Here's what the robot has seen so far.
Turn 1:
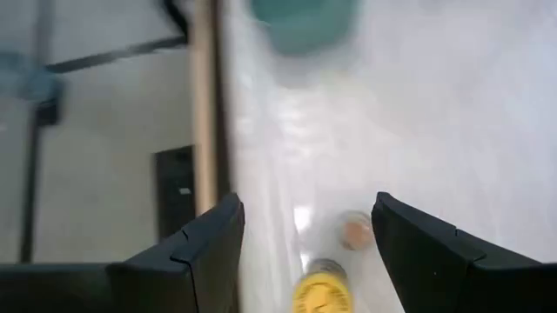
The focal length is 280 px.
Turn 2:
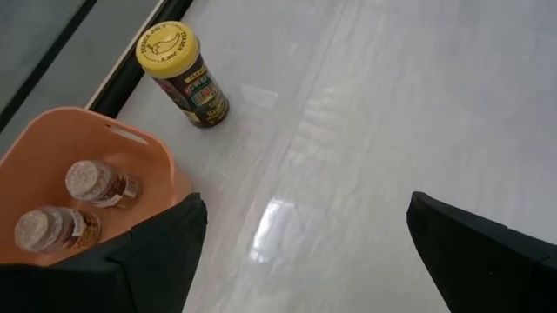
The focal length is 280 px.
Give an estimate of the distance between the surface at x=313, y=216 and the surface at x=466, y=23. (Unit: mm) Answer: 295 mm
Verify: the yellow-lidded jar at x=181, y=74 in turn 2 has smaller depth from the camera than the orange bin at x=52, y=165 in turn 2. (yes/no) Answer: Yes
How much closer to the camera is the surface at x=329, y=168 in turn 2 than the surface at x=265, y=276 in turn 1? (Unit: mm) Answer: 45 mm
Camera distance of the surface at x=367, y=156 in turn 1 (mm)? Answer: 348 mm
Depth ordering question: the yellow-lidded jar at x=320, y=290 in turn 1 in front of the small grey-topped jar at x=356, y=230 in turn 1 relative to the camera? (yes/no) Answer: Yes
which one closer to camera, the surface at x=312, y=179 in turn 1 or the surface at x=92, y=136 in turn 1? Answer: The surface at x=312, y=179 in turn 1
